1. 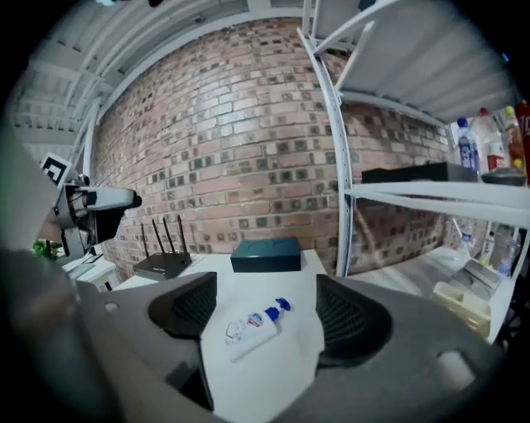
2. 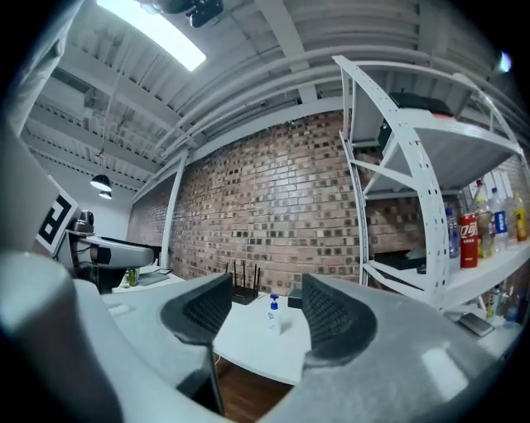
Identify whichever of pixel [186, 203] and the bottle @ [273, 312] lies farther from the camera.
pixel [186, 203]

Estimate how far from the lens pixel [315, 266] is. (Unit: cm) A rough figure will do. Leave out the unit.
75

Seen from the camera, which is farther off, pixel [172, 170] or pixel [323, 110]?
pixel [172, 170]

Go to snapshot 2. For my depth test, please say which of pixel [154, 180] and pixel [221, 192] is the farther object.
pixel [154, 180]

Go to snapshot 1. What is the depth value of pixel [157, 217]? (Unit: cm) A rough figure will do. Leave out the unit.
60

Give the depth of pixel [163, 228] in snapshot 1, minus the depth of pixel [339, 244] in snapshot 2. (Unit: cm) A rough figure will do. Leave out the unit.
-11

